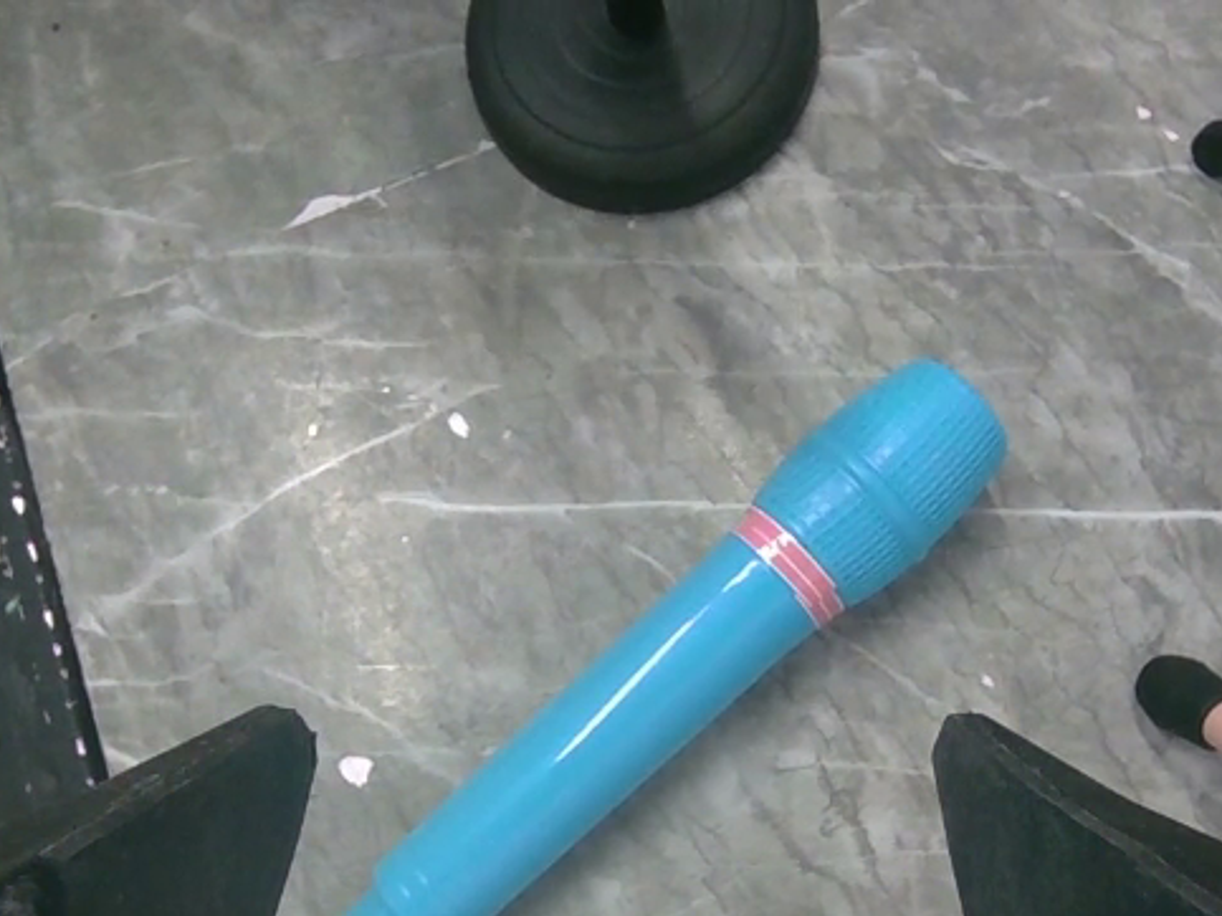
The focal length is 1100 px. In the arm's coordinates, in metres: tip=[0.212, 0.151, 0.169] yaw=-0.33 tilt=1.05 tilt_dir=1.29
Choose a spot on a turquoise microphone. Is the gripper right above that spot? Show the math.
Turquoise microphone: at (676, 671)
Where the gripper would land: (693, 773)
Offset right in the picture ≈ -0.002 m
Offset up in the picture ≈ 0.025 m
Picture right, in the arm's axes = (cos(yaw), sin(yaw)) = (cos(-0.33), sin(-0.33)) = (0.946, -0.324)
Picture up, in the arm's axes = (-sin(yaw), cos(yaw)) = (0.324, 0.946)
Move = offset right · picture right + offset up · picture up = -0.002 · (0.946, -0.324) + 0.025 · (0.324, 0.946) = (0.006, 0.024) m
New position = tip + move = (0.212, 0.151) + (0.006, 0.024) = (0.218, 0.175) m
Distance to move = √(0.006² + 0.024²) = 0.025 m
Lined up (within 0.02 m)? 0.025 ≥ 0.02, so no
